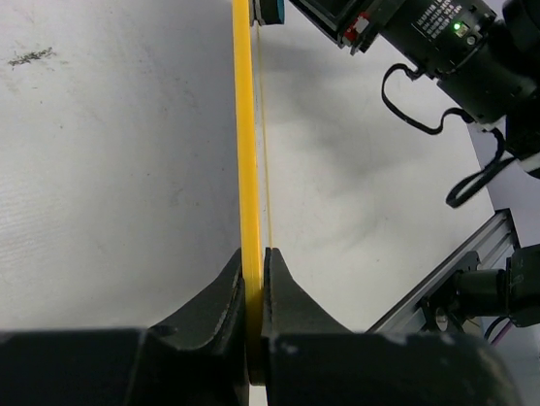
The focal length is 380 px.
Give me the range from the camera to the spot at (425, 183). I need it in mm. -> Around 545 mm.
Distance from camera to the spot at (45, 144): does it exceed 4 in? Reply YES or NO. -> YES.
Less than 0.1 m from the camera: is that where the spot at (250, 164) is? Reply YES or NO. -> NO.
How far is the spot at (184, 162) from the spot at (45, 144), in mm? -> Somewhere around 93 mm.
